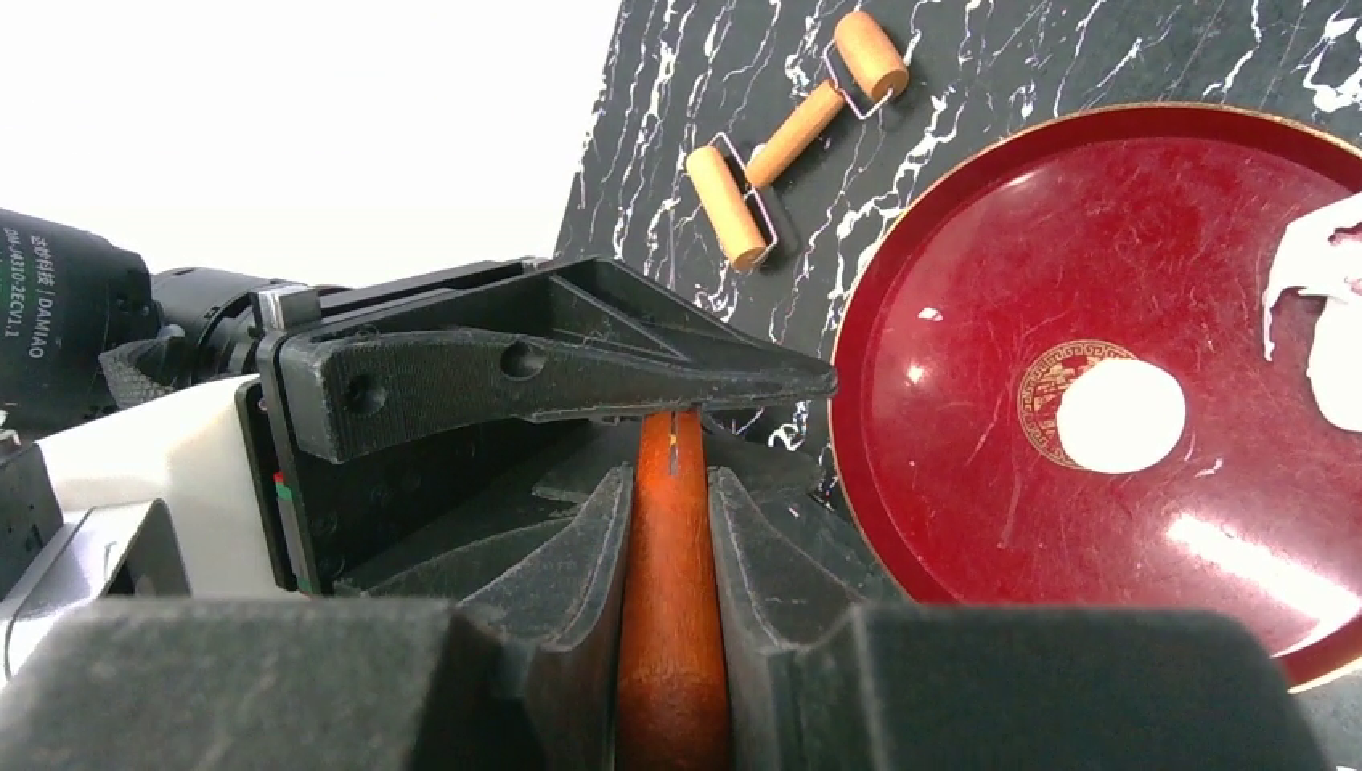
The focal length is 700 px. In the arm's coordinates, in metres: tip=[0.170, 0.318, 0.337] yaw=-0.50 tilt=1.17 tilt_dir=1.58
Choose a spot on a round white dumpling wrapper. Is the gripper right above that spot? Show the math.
Round white dumpling wrapper: pixel (1123, 402)
Where the gripper would land: (1119, 447)
Offset right in the image ≈ 0.003 m
Offset up in the image ≈ 0.023 m
Image right, in the arm's axes = (cos(yaw), sin(yaw)) = (cos(-0.50), sin(-0.50)) = (0.878, -0.479)
Image up, in the arm's axes = (-sin(yaw), cos(yaw)) = (0.479, 0.878)
Move = offset right × image right + offset up × image up = 0.003 × (0.878, -0.479) + 0.023 × (0.479, 0.878) = (0.014, 0.019) m
Goal = tip + move = (0.170, 0.318) + (0.014, 0.019) = (0.184, 0.337) m
Distance to move = √(0.014² + 0.019²) = 0.024 m
Lined up (within 0.02 m)? 0.024 ≥ 0.02, so no
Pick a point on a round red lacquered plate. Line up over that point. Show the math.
Round red lacquered plate: pixel (1075, 256)
Where the gripper would land: (1119, 447)
Offset right in the image ≈ -0.017 m
Offset up in the image ≈ 0.105 m
Image right, in the arm's axes = (cos(yaw), sin(yaw)) = (cos(-0.50), sin(-0.50)) = (0.878, -0.479)
Image up, in the arm's axes = (-sin(yaw), cos(yaw)) = (0.479, 0.878)
Move = offset right × image right + offset up × image up = -0.017 × (0.878, -0.479) + 0.105 × (0.479, 0.878) = (0.035, 0.100) m
Goal = tip + move = (0.170, 0.318) + (0.035, 0.100) = (0.205, 0.418) m
Distance to move = √(0.035² + 0.100²) = 0.106 m
Lined up before moving (within 0.02 m)? 0.106 ≥ 0.02, so no
